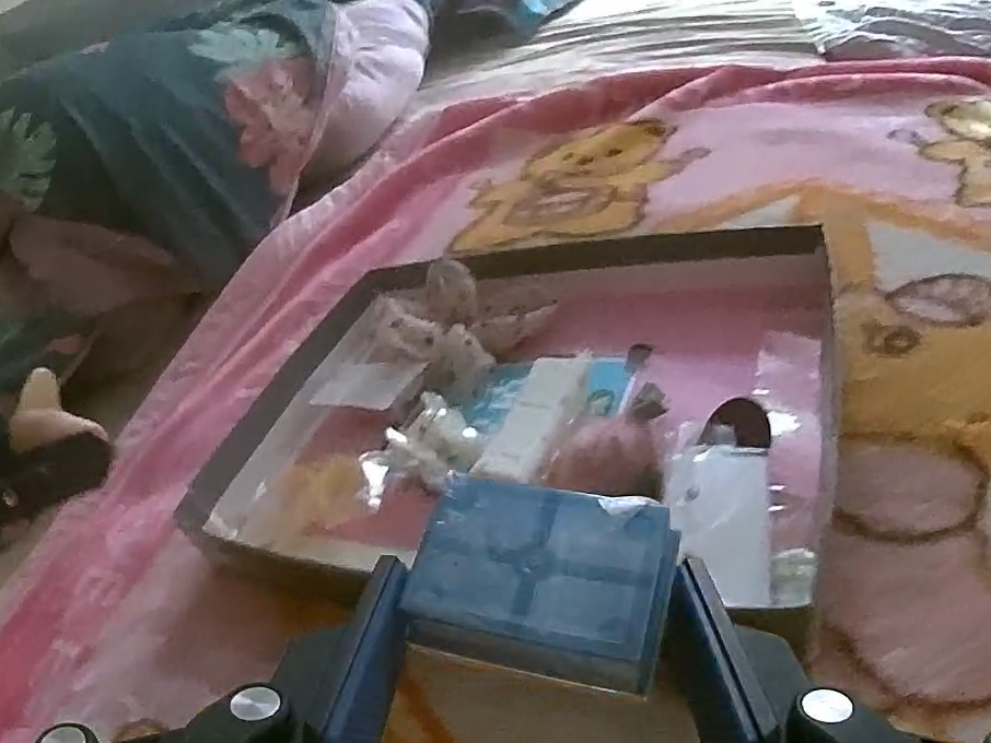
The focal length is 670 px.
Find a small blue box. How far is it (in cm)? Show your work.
Position in the image: (548, 581)
Edge pixels: (418, 553), (667, 603)
Apparent size = sqrt((667 - 418)**2 + (603 - 553)**2) = 254 px
Physical size ~ 4.2 cm
Distance from the camera = focal length * physical size / apparent size = 670 * 4.2 / 254 = 11.1 cm
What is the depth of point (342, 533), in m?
0.312
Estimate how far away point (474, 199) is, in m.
0.569
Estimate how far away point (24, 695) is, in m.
0.288
